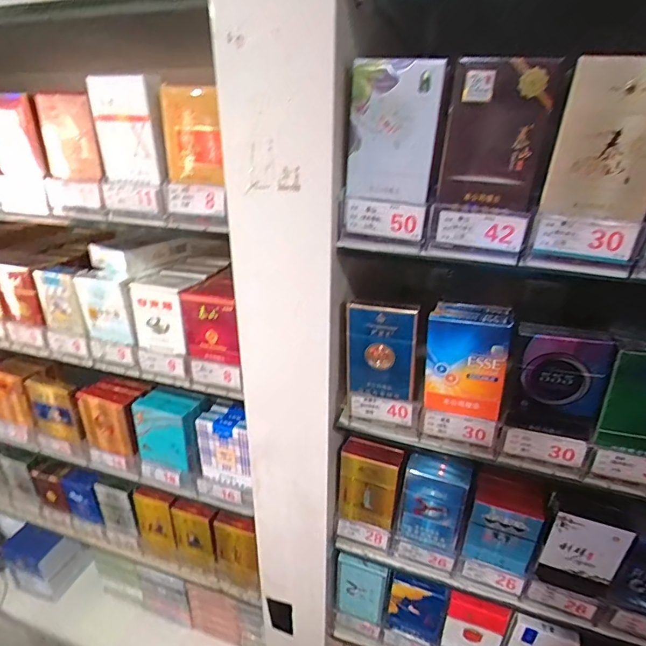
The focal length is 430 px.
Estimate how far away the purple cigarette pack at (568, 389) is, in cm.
30.9
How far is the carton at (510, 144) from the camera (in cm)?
25.9
